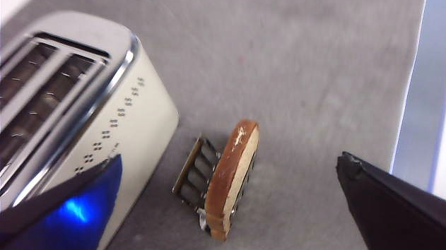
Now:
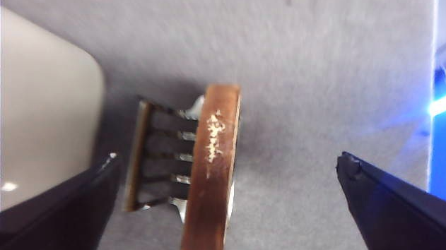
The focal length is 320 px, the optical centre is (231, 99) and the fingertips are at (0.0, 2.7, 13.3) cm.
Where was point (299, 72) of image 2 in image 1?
[301, 146]
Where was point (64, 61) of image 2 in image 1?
[162, 103]
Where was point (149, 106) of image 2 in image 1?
[202, 140]
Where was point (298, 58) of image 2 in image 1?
[302, 137]
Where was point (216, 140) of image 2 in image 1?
[240, 137]
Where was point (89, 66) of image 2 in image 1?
[175, 110]
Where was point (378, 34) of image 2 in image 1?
[357, 134]
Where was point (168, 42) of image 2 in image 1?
[222, 110]
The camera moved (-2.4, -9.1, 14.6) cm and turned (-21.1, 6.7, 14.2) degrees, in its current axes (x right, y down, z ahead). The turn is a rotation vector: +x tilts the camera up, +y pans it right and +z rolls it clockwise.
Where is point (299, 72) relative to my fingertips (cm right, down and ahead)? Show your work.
In image 1: (301, 146)
Lens distortion: small
With the camera's turn undone = (301, 146) rotated by (21.1, -6.7, -14.2) degrees = (258, 14)
Parallax in y = 14 - 72 = -58 px
Pixels from centre = 14 - 99 = -85 px
Depth = (focal length * move down - pixels from centre * move ahead) / parallax = (320 * (-9.1) - (-85) * 14.6) / (-58) = (-2912 - (-1241)) / (-58) = -1671 / (-58) = 28.8 cm
Right of the camera = (x - centre x) * depth / focal length = (299 - 231) * 28.8 / 320 = 6.1 cm
Down from the camera = (y - centre y) * depth / focal length = (72 - 99) * 28.8 / 320 = -2.4 cm
From the fingertips = (right, down, depth) - fingertips = (6.1, -2.4, 28.8) - (0.0, 2.7, 13.3) = (6.1, -5.1, 15.5) cm
Between the fingers? no
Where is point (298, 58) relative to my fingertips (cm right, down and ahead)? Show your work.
In image 1: (302, 137)
Lens distortion: small
With the camera's turn undone = (302, 137) rotated by (21.1, -6.7, -14.2) degrees = (258, 4)
Parallax in y = 4 - 58 = -54 px
Pixels from centre = 4 - 99 = -95 px
Depth = (focal length * move down - pixels from centre * move ahead) / parallax = (320 * (-9.1) - (-95) * 14.6) / (-54) = (-2912 - (-1387)) / (-54) = -1525 / (-54) = 28.2 cm
Right of the camera = (x - centre x) * depth / focal length = (298 - 231) * 28.2 / 320 = 5.9 cm
Down from the camera = (y - centre y) * depth / focal length = (58 - 99) * 28.2 / 320 = -3.6 cm
From the fingertips = (right, down, depth) - fingertips = (5.9, -3.6, 28.2) - (0.0, 2.7, 13.3) = (5.9, -6.3, 14.9) cm
Between the fingers? no
